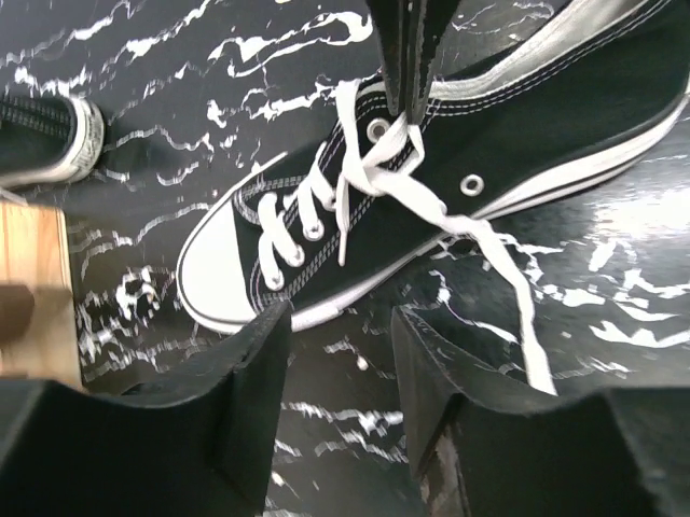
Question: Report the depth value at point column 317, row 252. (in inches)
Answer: Approximately 7.6 in

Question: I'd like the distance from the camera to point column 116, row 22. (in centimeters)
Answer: Approximately 33.1 cm

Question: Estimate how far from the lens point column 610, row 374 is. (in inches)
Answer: Approximately 7.0 in

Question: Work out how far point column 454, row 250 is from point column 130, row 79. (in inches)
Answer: Approximately 11.1 in

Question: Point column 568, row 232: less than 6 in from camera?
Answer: No

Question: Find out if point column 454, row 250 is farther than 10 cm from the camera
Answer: Yes

